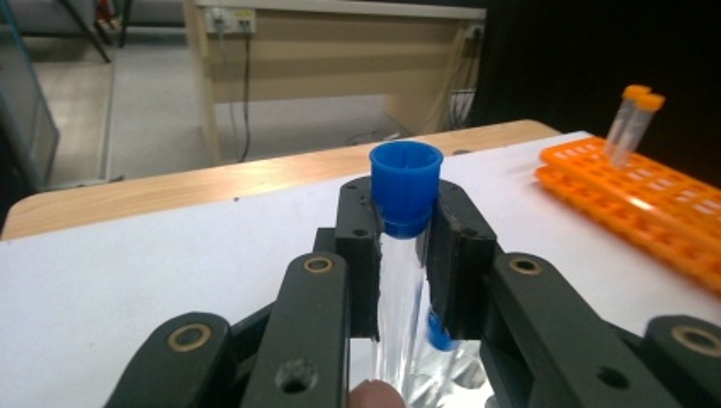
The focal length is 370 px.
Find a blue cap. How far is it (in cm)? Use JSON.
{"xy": [408, 174], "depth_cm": 9.1}
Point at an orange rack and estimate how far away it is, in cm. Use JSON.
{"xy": [652, 204], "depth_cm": 36.5}
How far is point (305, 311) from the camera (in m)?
0.060
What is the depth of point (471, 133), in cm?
62.9
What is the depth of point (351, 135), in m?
2.082
